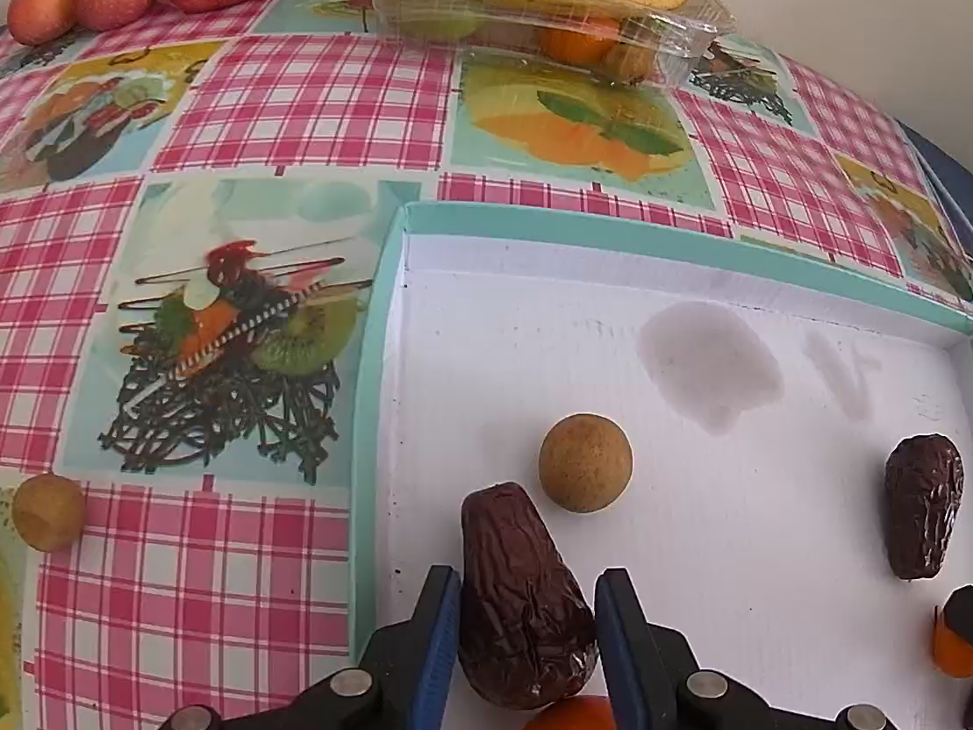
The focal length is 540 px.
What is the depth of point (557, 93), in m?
0.219
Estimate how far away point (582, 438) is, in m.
0.138
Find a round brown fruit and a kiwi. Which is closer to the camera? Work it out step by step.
Round brown fruit: at (588, 461), depth ≈ 13.6 cm
Kiwi: at (315, 331), depth ≈ 15.7 cm
Compare the depths: 13.6 < 15.7
Closer to the camera: round brown fruit
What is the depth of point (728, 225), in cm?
20.4
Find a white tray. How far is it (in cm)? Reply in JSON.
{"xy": [504, 323], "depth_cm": 16.7}
